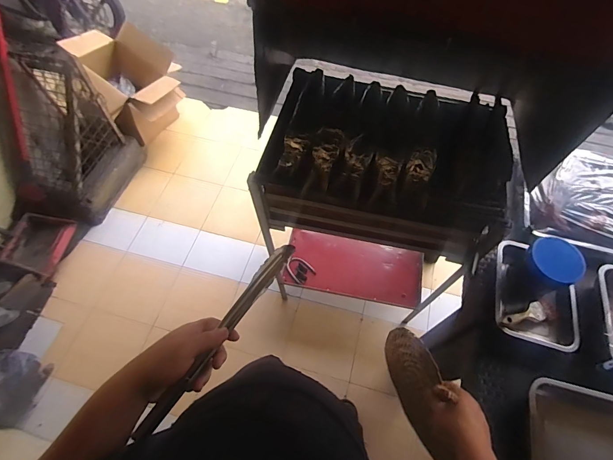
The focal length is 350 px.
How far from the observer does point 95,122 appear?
164.5 cm

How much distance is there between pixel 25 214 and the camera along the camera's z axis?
154.9 centimetres

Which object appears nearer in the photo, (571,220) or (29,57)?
(571,220)

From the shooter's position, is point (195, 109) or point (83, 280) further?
point (195, 109)

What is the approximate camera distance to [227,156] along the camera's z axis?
205.2 cm

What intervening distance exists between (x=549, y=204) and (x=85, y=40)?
2.19 meters

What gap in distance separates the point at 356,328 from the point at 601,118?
1.20 meters

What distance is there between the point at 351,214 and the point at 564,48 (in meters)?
0.51

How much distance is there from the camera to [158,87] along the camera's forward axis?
185.5cm

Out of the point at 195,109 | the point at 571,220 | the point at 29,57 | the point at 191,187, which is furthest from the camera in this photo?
the point at 195,109

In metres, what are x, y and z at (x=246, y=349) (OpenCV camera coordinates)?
(-0.256, 0.510, 1.484)

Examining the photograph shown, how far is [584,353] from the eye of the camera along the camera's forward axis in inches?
30.90

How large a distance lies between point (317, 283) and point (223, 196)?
775 mm

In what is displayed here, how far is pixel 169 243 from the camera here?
1.71 metres

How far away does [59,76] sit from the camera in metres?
1.55

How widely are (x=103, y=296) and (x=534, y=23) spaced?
1716 mm

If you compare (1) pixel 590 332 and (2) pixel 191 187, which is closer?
(1) pixel 590 332

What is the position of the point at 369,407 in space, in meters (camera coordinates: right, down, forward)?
(0.259, 0.730, 1.422)

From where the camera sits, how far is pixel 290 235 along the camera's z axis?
5.029 ft

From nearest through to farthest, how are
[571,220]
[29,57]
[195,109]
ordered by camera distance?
[571,220]
[29,57]
[195,109]

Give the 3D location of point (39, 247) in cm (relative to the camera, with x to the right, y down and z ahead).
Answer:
(-116.7, 7.6, 154.0)

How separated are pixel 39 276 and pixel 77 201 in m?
0.36

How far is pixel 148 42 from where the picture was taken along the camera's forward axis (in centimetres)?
186.0
